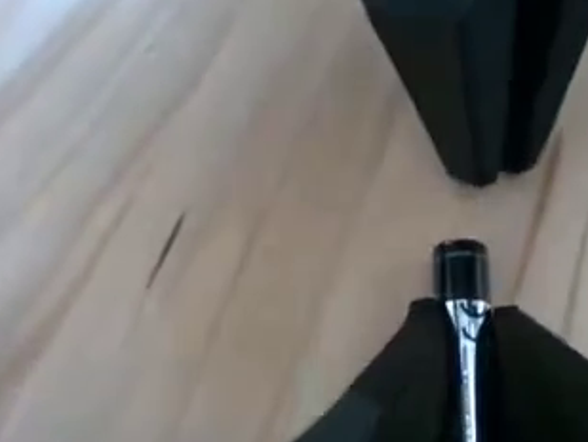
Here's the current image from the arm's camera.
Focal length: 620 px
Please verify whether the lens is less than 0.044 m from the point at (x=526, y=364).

nope

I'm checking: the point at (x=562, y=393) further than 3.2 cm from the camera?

yep

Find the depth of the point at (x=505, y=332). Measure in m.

0.091 m

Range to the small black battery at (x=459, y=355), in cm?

9.2 cm

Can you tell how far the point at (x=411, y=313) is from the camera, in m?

0.103 m

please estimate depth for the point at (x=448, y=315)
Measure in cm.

9.6 cm

